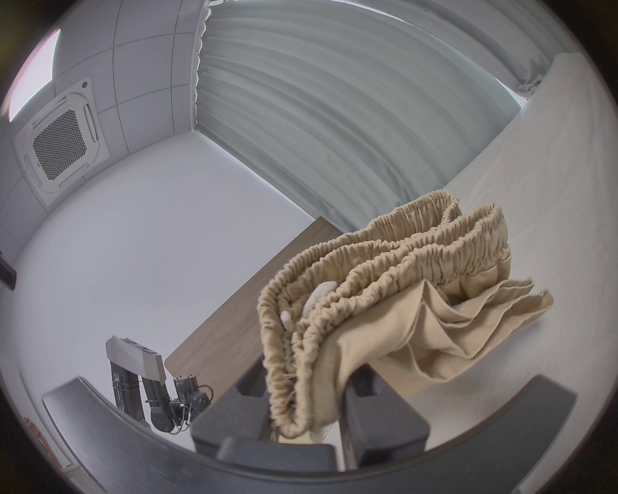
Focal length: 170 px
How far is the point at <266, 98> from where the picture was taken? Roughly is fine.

99 centimetres.

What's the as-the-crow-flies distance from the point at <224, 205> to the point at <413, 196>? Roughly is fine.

137 centimetres.

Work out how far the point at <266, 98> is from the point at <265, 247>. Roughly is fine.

116 centimetres.

